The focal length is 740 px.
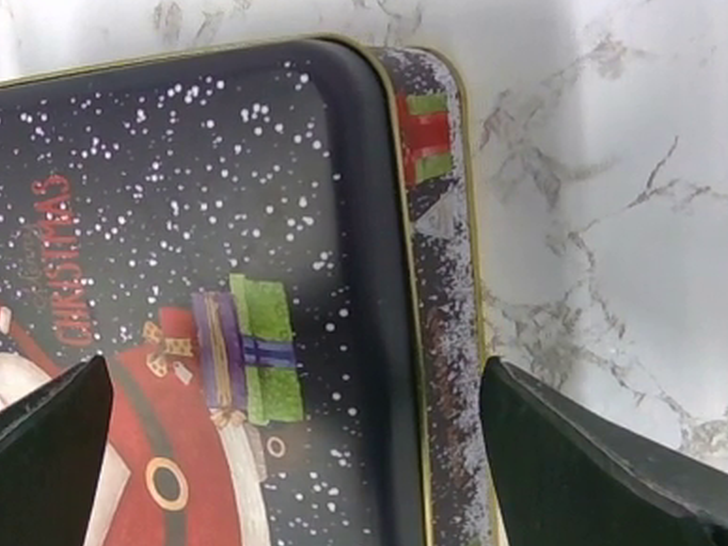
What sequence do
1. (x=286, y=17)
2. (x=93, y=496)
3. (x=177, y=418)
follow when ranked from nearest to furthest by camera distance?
1. (x=93, y=496)
2. (x=177, y=418)
3. (x=286, y=17)

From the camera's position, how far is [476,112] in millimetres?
179

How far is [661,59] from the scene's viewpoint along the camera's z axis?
0.16 meters

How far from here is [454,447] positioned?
0.16 metres

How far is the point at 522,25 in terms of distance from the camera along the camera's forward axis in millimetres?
170

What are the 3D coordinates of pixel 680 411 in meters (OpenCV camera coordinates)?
(0.070, 0.031, 0.169)

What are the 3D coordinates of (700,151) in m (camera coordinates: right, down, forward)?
(0.069, -0.025, 0.156)

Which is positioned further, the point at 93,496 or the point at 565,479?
the point at 93,496

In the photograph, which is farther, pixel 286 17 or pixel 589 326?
pixel 286 17

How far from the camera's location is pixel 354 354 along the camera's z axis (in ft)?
0.45

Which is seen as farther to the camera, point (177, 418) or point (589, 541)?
point (177, 418)

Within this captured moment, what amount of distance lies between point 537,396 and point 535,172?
69mm

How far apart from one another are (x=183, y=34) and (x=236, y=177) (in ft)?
0.35

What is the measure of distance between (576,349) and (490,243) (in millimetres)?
32

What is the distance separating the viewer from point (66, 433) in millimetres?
117

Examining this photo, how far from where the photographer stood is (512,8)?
17.0 cm

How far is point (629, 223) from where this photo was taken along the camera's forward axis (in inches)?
6.56

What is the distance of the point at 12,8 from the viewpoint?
26.6 cm

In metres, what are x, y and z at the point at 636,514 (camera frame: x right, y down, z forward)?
(0.030, 0.027, 0.084)

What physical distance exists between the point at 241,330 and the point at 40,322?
0.197 ft

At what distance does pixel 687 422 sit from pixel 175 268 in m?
0.12

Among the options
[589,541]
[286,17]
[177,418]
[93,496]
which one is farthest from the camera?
[286,17]

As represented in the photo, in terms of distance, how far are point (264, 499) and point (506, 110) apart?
104 mm
